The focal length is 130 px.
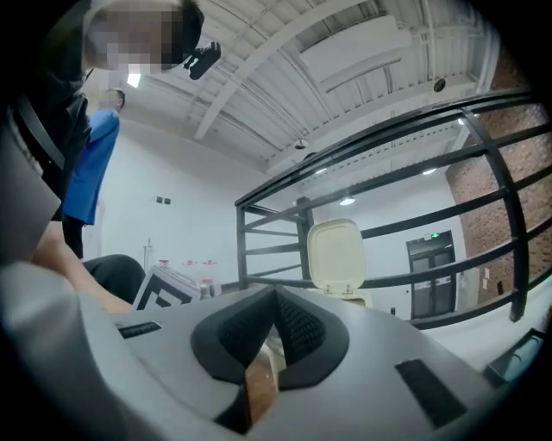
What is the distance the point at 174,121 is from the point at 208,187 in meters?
1.642

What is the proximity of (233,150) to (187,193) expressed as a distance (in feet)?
5.301

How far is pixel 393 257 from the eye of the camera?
150.97 inches

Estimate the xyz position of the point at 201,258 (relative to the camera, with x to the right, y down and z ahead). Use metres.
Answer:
(-1.260, 0.680, 1.976)

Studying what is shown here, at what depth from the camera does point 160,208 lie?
1.689 m

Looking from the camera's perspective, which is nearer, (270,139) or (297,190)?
(270,139)

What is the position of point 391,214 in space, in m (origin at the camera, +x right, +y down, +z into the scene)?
(4.435, -0.180, 4.049)

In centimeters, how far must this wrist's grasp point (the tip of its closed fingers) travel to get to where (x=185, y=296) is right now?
9.3

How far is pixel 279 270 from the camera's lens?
4.055ft

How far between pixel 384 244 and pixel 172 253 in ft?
20.679

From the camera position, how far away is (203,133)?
6.917 ft

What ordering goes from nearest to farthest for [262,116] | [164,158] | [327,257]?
[327,257]
[164,158]
[262,116]

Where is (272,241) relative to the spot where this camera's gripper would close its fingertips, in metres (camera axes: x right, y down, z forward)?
(-0.088, 0.519, 3.096)

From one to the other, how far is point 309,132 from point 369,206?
12.563ft

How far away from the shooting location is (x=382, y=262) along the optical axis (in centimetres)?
406.9

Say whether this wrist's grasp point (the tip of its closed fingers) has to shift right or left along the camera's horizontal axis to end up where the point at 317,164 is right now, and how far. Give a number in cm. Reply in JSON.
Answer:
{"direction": "right", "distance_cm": 21.7}

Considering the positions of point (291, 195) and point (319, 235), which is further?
point (291, 195)

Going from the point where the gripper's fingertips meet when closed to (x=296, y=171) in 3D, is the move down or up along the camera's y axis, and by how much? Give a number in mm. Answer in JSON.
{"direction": "up", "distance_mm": 312}

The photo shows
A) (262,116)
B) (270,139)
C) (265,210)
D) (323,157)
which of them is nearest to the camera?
(323,157)

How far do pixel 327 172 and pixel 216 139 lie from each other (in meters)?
3.667

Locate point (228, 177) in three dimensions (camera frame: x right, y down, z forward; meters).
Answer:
(-1.053, -0.903, 2.703)

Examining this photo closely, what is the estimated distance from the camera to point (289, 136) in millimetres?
2839

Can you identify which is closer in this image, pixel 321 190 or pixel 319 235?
pixel 319 235

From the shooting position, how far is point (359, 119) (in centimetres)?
204.0

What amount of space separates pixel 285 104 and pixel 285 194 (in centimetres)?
259.4

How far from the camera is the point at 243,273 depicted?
985 millimetres

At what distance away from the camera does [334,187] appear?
5.332 m
